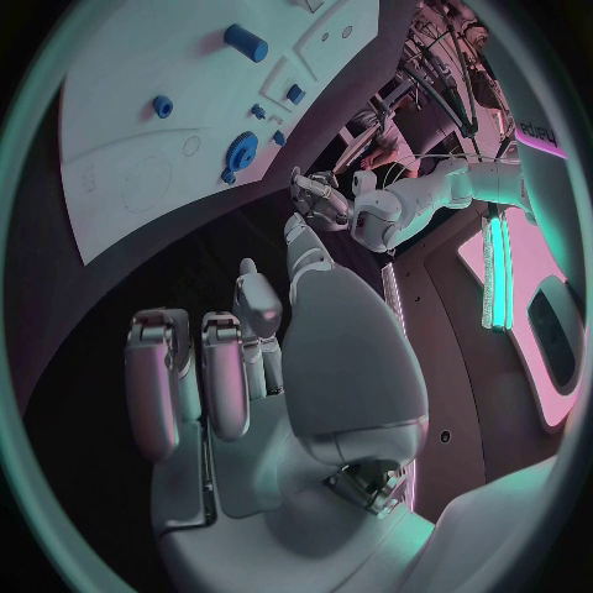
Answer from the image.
**Please tell me whether the gear near (243,151) or the spot at pixel (437,229) is farther from the camera.**
My answer is the spot at pixel (437,229).

**quick check: the spot at pixel (302,120) or the spot at pixel (419,315) closer to cam?**
That would be the spot at pixel (302,120).

**Where along the depth axis is the spot at pixel (169,178), counting from the camera? Measure in centimetres.**
I'd estimate 15.1 centimetres.

**What's farther from the viewpoint: the spot at pixel (182,142) or the spot at pixel (245,138)?**
The spot at pixel (245,138), by depth.

**Estimate, in the real 3D scene, the distance from the gear near (243,151) to the spot at pixel (437,229). Measure in centimetres.**
The distance is about 306.8 centimetres.

**The spot at pixel (245,138) and the spot at pixel (182,142): distance? Measure in centimetres.**
About 10.3 centimetres, straight-line.

